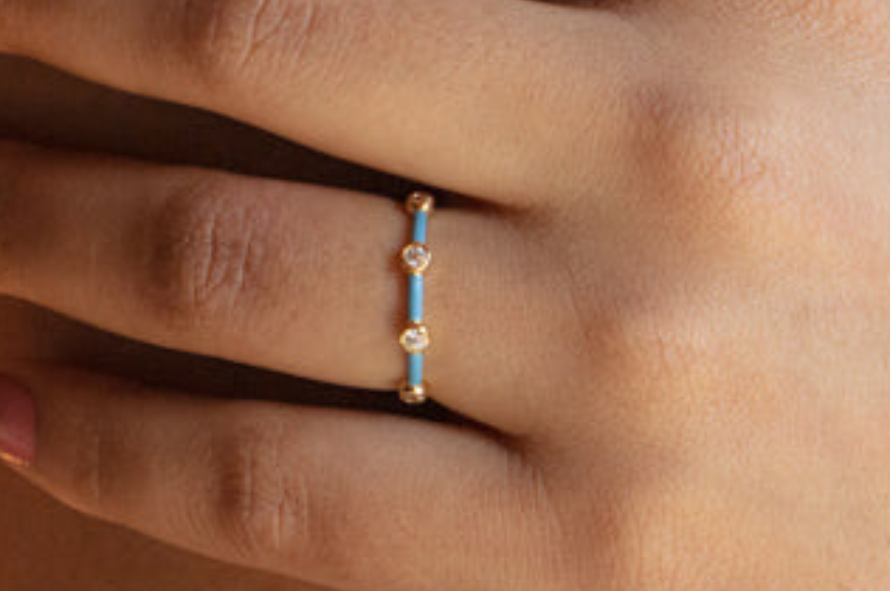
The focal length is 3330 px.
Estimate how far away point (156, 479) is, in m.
0.292
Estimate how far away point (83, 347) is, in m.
0.308
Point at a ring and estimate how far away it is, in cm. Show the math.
Location: (415, 299)
Opposite edges: (412, 406), (418, 189)
Apparent size = √((418 - 412)² + (406 - 189)²) = 217 px
True size ≈ 1.9 cm
Depth = focal length · true size / apparent size = 3330 · 1.9 / 217 = 29.2 cm
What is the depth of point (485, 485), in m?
0.292
